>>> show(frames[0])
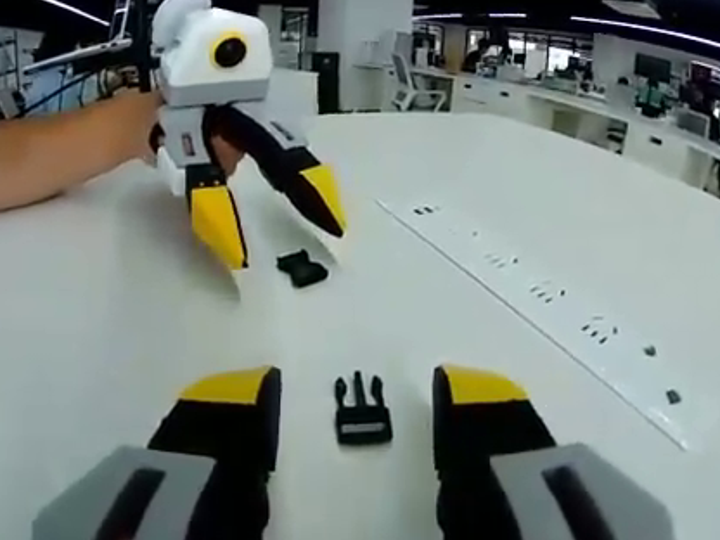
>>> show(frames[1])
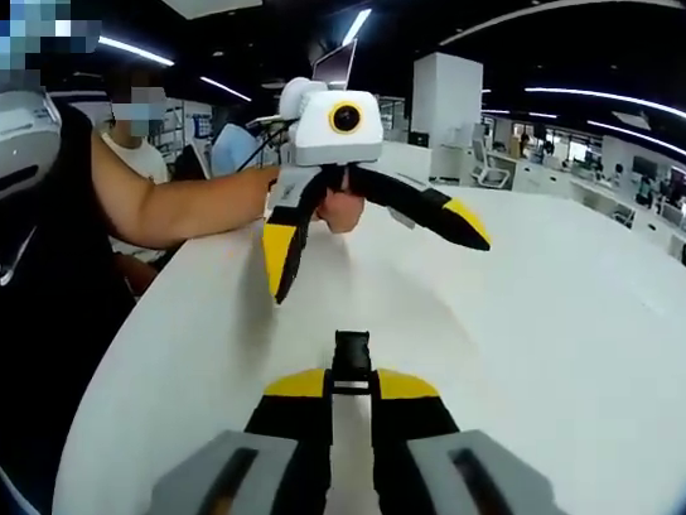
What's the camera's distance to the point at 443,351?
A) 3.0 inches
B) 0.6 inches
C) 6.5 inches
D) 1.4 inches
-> C
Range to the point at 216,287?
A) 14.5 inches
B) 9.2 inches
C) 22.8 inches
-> B
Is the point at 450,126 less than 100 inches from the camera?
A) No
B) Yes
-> A
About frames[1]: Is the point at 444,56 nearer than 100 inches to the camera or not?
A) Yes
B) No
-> B
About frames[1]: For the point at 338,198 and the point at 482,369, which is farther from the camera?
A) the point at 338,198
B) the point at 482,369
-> A
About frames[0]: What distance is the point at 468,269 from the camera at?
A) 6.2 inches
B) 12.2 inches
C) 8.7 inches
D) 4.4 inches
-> C
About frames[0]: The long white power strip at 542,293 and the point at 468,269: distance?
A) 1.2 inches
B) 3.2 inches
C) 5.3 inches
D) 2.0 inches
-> D
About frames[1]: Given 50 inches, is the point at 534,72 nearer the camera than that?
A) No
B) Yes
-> A
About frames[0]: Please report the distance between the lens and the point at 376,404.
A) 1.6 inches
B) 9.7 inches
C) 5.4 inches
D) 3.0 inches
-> C
